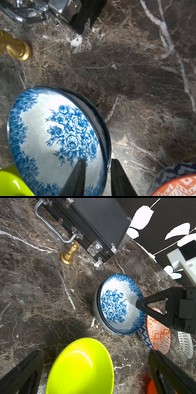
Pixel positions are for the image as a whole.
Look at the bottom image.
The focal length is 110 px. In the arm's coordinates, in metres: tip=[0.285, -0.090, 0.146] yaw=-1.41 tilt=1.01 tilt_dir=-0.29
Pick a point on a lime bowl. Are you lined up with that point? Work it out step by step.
Lime bowl: pixel (77, 367)
Spot straight below the gripper: (62, 350)
Error right in the picture: about 0.046 m
Error up in the picture: about -0.030 m
Picture right, in the arm's axes = (cos(yaw), sin(yaw)) = (cos(-1.41), sin(-1.41)) = (0.160, -0.987)
Picture up, in the arm's axes = (-sin(yaw), cos(yaw)) = (0.987, 0.160)
Move = error right * picture right + error up * picture up = 0.046 * (0.160, -0.987) + (-0.030) * (0.987, 0.160) = (-0.022, -0.050) m
Target = tip + move = (0.285, -0.090) + (-0.022, -0.050) = (0.263, -0.140) m
Length of the move = sqrt((-0.022)^2 + (-0.050)^2) = 0.055 m
Lined up (within 0.02 m)? 0.055 >= 0.02, so no
